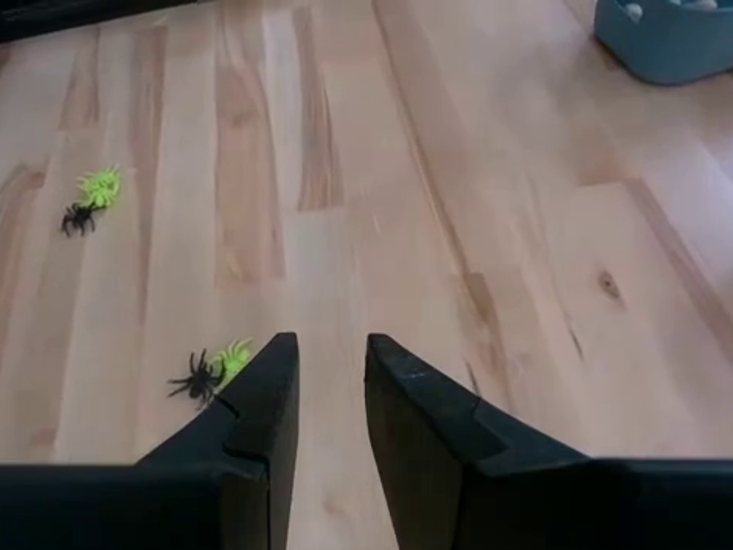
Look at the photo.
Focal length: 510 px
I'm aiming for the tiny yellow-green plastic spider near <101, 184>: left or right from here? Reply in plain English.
For alignment with the tiny yellow-green plastic spider near <101, 184>, the direction of travel is left.
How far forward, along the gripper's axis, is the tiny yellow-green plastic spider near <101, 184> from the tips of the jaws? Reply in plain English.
Measured along the approach axis, the fingertips are short of the tiny yellow-green plastic spider near <101, 184> by 26.8 centimetres.
